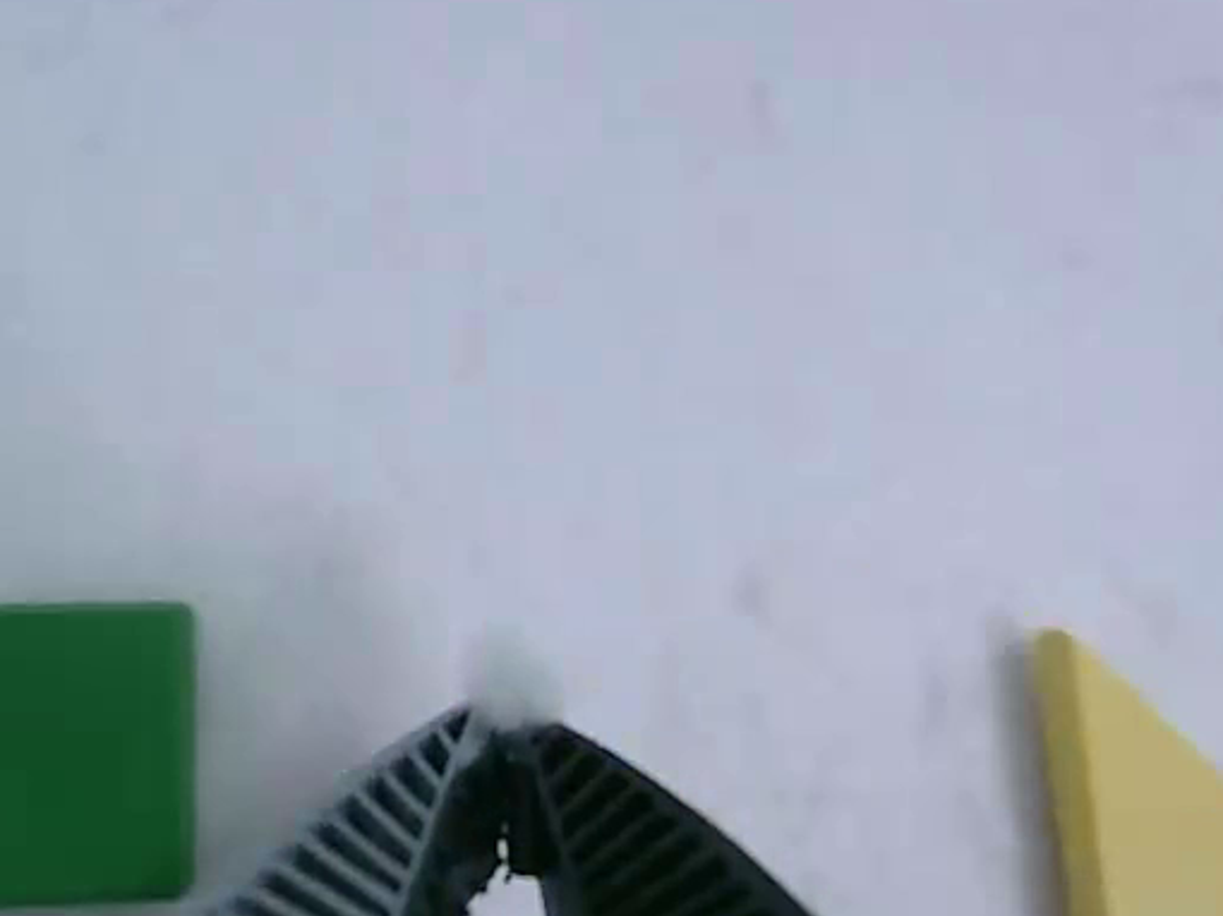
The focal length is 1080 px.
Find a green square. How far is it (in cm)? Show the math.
Location: (32, 751)
Endpoints: (26, 605), (26, 905)
Apparent size = 905 - 605 = 300 px
Actual size ≈ 3.5 cm
Distance = focal length · actual size / apparent size = 1080 · 3.5 / 300 = 12.6 cm
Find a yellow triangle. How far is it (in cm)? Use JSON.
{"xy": [1176, 874], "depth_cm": 14.4}
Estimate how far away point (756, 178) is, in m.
0.168
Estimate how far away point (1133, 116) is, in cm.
17.9
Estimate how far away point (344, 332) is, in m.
0.154
